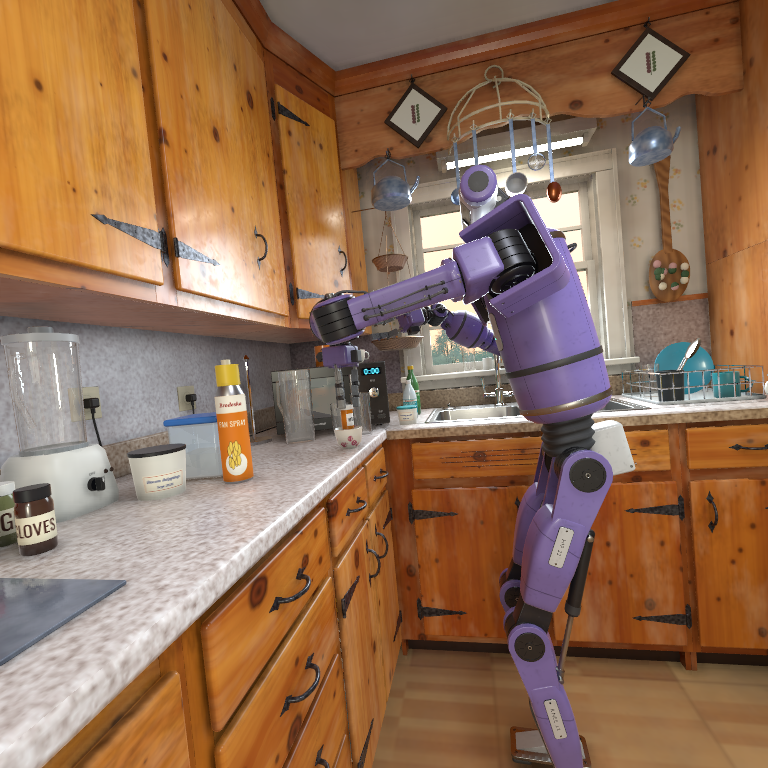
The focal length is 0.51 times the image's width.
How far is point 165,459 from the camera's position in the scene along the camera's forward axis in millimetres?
857

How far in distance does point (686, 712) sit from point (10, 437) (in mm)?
1980

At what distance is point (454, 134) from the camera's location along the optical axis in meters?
1.600

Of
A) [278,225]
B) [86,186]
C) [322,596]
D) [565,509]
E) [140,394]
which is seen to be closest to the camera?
[86,186]

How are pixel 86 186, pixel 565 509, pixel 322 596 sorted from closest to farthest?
pixel 86 186 < pixel 322 596 < pixel 565 509

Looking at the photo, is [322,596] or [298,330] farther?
[298,330]

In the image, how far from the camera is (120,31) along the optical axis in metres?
0.823

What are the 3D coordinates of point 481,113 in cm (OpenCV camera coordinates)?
(40.7, -112.9, 170.8)

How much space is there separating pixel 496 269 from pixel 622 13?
1.584 metres

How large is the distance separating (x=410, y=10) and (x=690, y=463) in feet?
6.165

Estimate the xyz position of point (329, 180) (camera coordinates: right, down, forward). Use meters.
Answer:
(-0.233, -0.869, 1.747)

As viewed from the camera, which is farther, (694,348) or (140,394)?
(694,348)

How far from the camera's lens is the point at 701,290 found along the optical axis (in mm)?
1862

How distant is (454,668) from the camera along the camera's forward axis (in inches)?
60.16

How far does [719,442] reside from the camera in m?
1.327

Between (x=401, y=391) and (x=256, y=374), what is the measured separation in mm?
737

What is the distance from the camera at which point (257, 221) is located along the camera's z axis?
1324mm

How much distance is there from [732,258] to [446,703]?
6.607 ft

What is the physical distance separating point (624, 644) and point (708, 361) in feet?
3.796

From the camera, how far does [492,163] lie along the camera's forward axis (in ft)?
6.600

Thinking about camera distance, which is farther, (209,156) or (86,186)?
(209,156)

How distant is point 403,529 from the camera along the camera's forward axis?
1.573 metres

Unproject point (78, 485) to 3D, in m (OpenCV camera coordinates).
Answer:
(-0.592, 0.197, 0.793)
